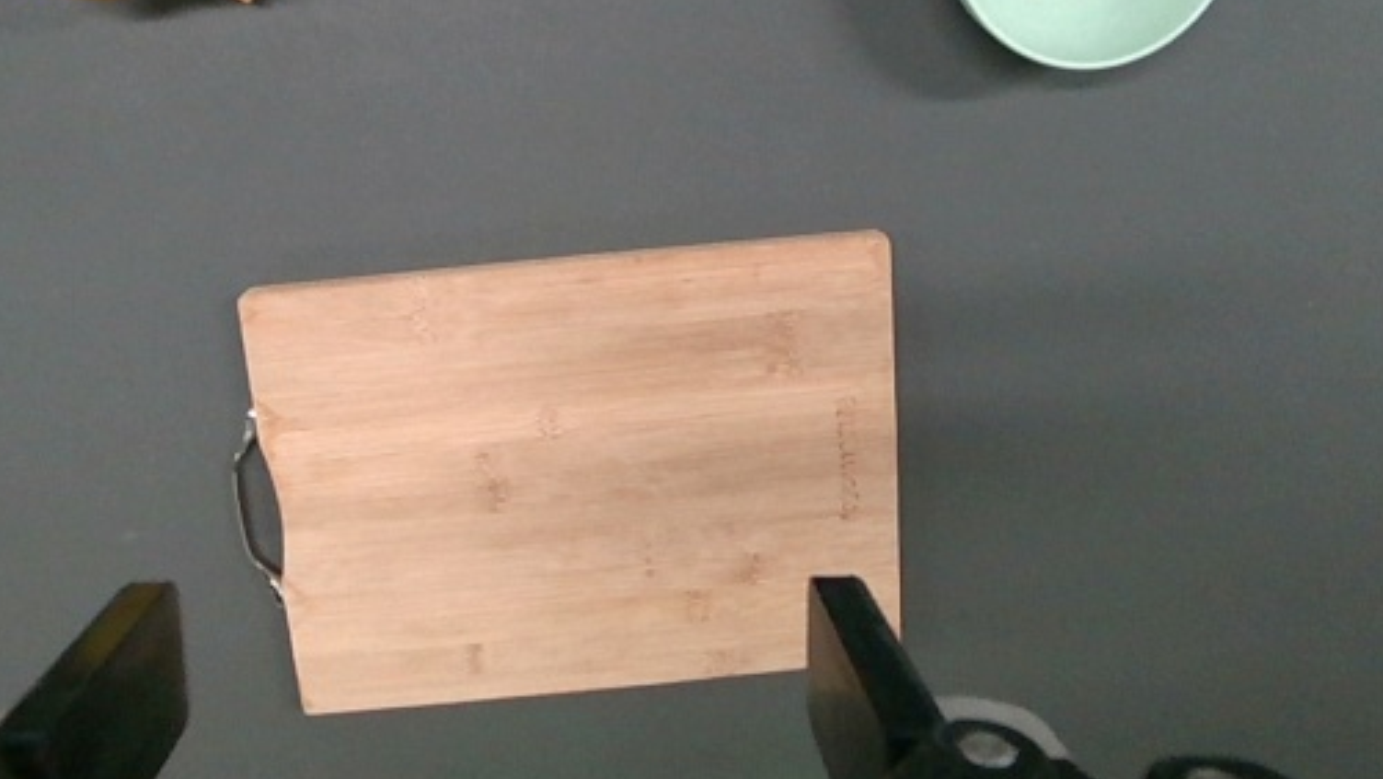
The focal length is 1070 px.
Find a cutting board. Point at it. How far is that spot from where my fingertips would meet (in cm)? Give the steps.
Where the fingertips would meet: pixel (498, 648), depth ≈ 16.4 cm
Cutting board: pixel (578, 473), depth ≈ 55.7 cm
Ahead = object depth − fingertip depth = 55.7 − 16.4 = 39.3 cm
Right of the fingertips ≈ 1.7 cm
Down from the fingertips ≈ 5.7 cm
Straight-line distance = √(ahead² + right² + down²) = √(39.3² + 1.7² + 5.7²) = 39.7 cm
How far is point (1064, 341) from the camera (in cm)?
56.4
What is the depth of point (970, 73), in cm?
53.6
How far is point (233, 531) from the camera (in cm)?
57.1
